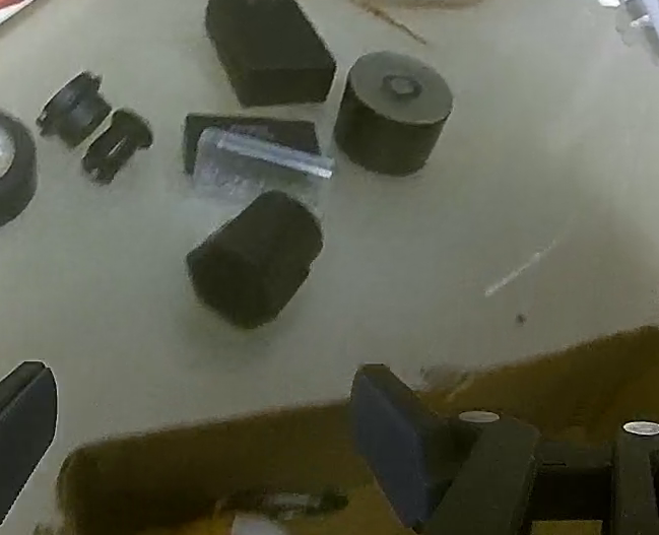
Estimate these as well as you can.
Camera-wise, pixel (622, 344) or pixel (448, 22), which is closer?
pixel (622, 344)

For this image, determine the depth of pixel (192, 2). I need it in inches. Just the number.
18.6

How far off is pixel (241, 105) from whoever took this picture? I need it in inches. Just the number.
16.4

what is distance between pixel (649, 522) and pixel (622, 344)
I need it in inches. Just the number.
8.5

